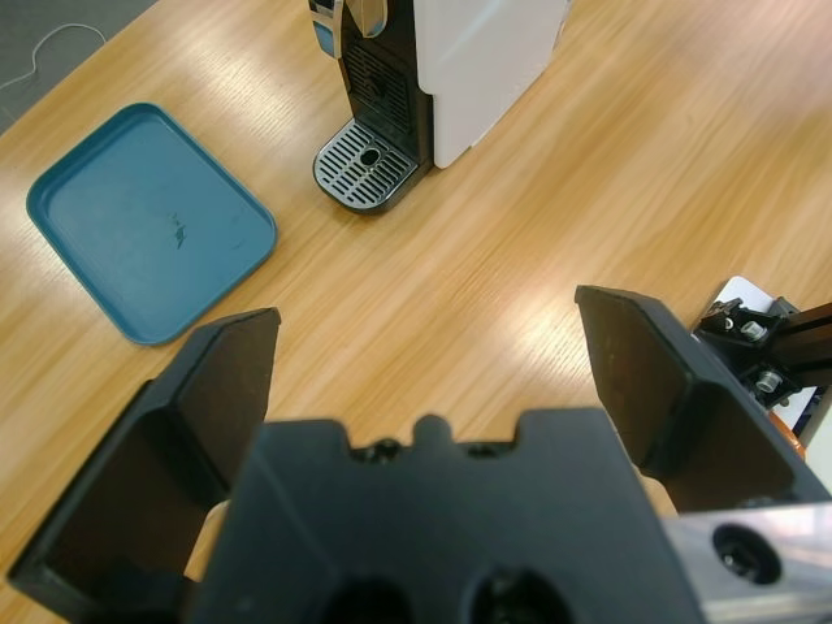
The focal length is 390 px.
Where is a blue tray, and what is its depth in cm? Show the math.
Pixel: (151, 224)
Endpoints: (81, 280), (216, 162)
Size in the image = sqrt((216 - 81)^2 + (280 - 162)^2) = 179 px
Physical size ≈ 17.2 cm
Distance from the camera = focal length * physical size / size in the image = 390 * 17.2 / 179 = 37.5 cm
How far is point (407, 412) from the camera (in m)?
0.337
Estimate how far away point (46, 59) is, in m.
1.389
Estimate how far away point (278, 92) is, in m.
0.411
